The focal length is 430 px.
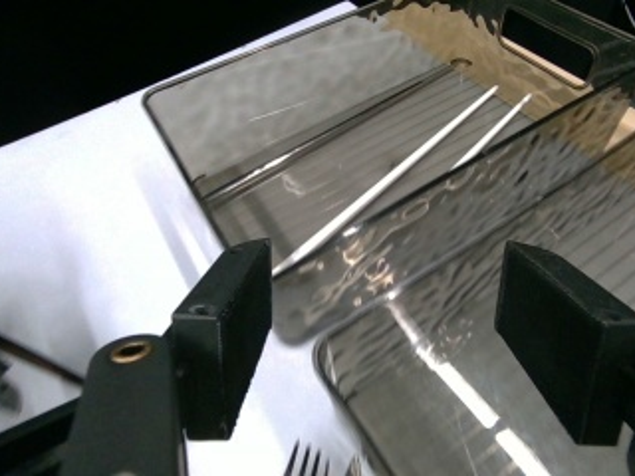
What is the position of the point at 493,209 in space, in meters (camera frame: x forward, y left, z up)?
(0.249, -0.104, 0.017)

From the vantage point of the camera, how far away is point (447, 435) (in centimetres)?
19.9

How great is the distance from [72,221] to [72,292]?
0.200 feet

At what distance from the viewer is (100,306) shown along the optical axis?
0.267 metres

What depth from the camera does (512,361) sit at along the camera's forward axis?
214 millimetres

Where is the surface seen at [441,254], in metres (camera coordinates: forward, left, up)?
(0.254, -0.074, -0.010)

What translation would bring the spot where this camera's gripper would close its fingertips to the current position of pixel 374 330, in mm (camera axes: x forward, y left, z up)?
(63, -8, -29)

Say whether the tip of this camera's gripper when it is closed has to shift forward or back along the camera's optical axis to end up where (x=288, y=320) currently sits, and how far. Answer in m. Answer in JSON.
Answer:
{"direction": "forward", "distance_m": 0.097}

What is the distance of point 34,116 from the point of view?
0.413 meters

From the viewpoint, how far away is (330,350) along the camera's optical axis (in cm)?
16.0

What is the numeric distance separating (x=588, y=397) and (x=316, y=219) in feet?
0.728

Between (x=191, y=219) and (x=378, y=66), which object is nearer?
(x=191, y=219)

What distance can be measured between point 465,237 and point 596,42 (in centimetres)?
15.0

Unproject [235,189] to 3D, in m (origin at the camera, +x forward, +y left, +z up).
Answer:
(0.308, 0.058, 0.034)

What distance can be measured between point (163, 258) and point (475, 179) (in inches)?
7.69

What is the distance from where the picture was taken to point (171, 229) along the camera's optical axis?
0.295 metres

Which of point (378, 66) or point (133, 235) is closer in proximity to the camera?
point (133, 235)

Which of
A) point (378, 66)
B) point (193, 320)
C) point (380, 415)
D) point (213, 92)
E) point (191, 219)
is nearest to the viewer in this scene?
point (193, 320)

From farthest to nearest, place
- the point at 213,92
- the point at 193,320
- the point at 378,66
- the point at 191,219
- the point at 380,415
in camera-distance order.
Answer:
the point at 378,66, the point at 191,219, the point at 213,92, the point at 380,415, the point at 193,320

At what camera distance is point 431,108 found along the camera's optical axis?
1.095ft

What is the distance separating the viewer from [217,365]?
2.77 inches

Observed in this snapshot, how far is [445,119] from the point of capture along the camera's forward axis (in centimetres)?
32.4

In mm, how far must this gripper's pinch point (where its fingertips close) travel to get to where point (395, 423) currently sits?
126

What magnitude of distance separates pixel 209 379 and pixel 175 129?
23.9 centimetres

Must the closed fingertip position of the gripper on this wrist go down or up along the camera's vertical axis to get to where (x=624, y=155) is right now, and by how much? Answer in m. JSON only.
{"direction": "up", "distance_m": 0.050}

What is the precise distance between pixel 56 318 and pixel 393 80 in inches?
11.56

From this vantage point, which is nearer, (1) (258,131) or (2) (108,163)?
(1) (258,131)
